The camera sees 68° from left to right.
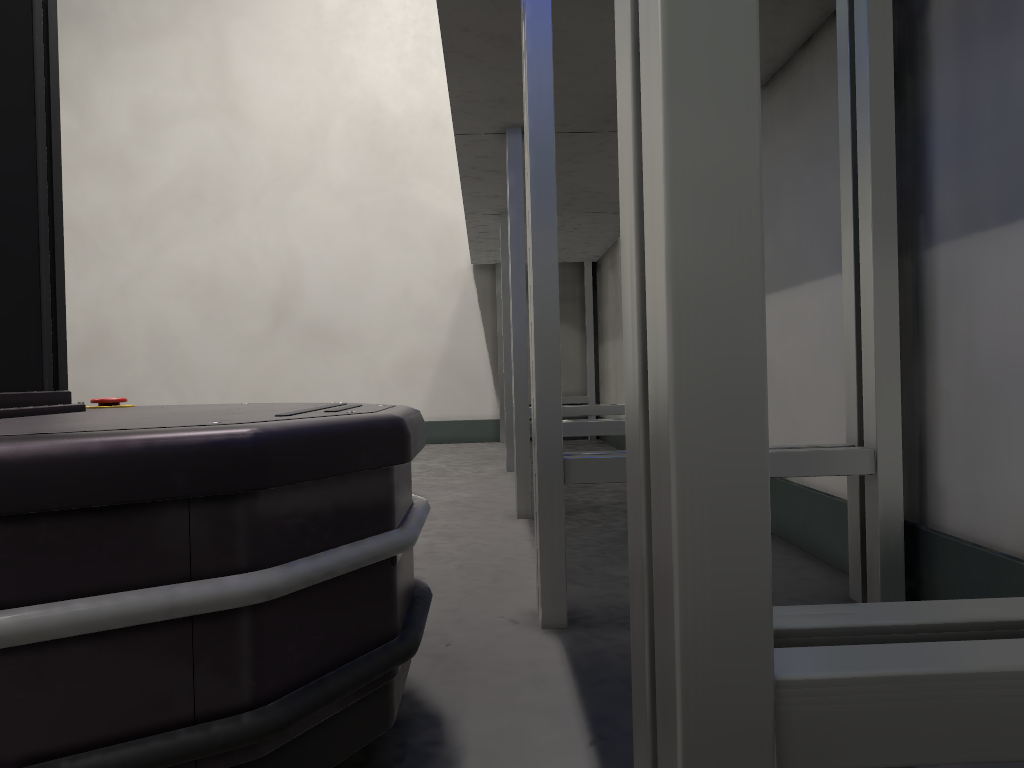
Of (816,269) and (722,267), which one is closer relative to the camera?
(722,267)

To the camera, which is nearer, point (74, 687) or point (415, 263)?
point (74, 687)

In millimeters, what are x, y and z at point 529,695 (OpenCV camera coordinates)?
(15, 275, 673)

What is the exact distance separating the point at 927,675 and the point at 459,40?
1.074 meters

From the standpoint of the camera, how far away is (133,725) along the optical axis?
1.296ft

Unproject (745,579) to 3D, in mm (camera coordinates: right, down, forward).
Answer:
(69, 58, 225)

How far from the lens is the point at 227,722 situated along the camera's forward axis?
1.344 ft

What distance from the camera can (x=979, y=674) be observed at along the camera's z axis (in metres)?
0.230

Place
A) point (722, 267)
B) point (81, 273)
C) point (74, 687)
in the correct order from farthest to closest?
point (81, 273)
point (74, 687)
point (722, 267)

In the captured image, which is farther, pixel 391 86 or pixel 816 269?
pixel 391 86

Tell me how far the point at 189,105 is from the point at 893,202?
316.6 cm

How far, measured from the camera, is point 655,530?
0.246 m

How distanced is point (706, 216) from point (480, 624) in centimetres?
72.9

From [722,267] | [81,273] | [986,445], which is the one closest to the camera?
[722,267]

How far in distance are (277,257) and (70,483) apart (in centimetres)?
307.2

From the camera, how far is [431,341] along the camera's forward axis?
3.302 meters

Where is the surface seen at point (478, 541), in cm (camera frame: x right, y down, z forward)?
(-5.8, 27.1, 131.2)

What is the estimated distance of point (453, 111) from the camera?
1400 mm

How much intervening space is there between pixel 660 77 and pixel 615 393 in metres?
2.722

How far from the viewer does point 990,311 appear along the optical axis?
0.744m

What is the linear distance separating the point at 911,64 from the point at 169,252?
121.10 inches

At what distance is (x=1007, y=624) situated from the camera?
0.276 metres

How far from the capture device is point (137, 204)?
3255mm
